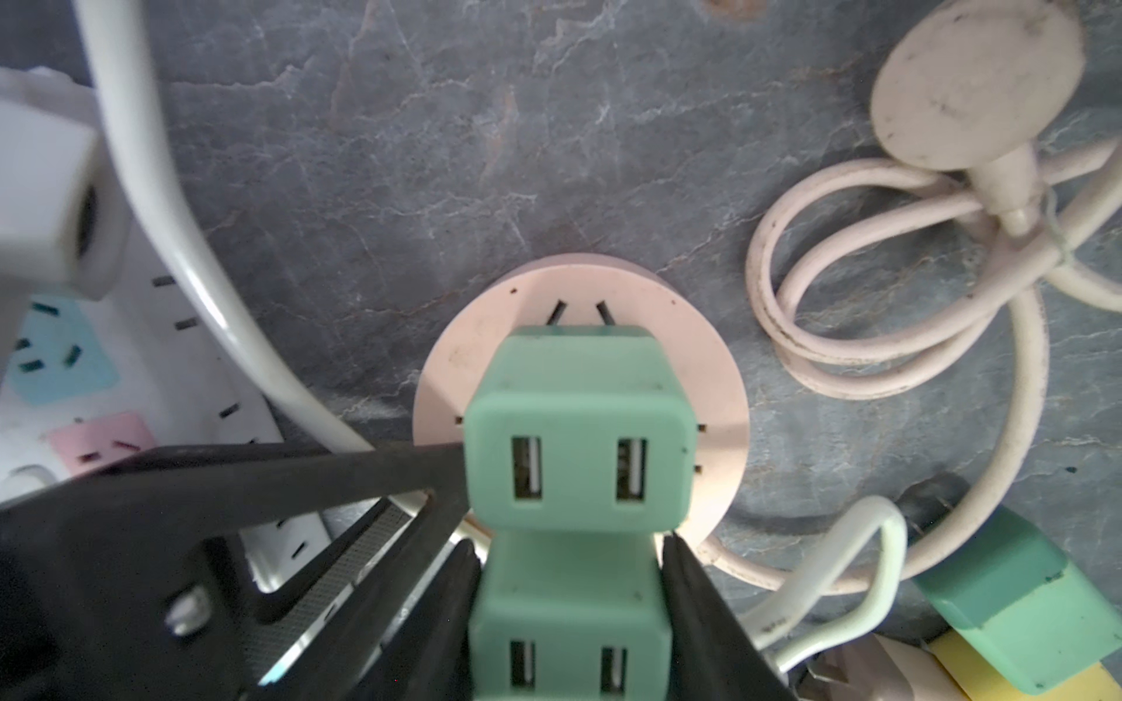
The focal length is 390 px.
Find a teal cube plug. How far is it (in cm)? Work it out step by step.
Location: (570, 621)
Endpoints: (471, 616), (667, 616)
Span in the image = 667 − 471 = 196 px
Real span ≈ 3.5 cm
Distance from the camera = focal length × real span ÷ span in the image = 390 × 3.5 ÷ 196 = 7.0 cm
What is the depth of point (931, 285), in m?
0.132
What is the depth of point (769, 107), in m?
0.119
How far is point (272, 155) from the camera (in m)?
0.127
